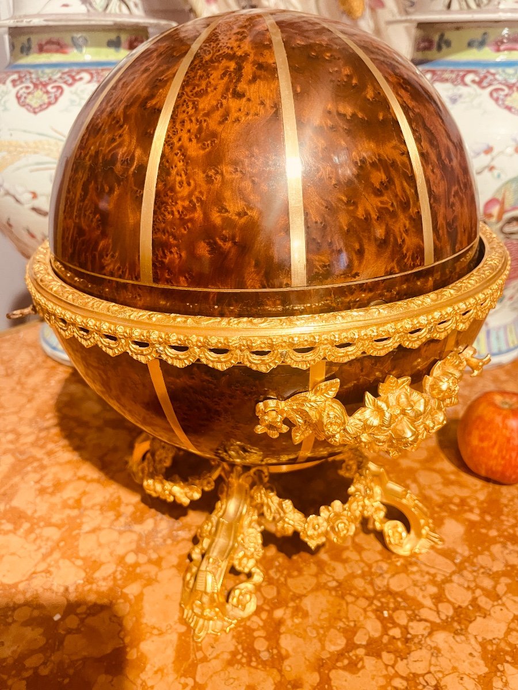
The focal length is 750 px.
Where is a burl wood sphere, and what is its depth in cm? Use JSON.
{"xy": [258, 203], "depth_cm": 54.6}
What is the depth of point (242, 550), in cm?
75.3
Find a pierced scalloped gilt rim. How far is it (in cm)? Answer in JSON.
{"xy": [268, 332], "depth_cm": 55.1}
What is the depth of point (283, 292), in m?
0.559
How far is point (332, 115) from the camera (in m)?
0.565
